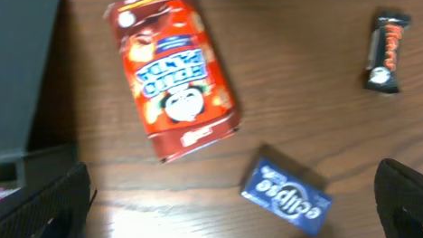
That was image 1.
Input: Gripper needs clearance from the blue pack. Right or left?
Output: left
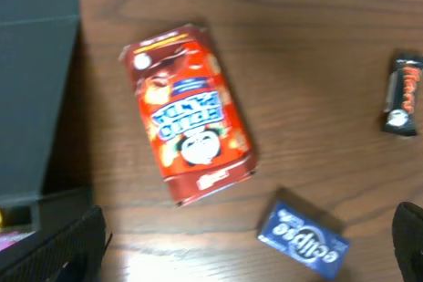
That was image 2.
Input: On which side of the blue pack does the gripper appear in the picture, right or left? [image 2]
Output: left
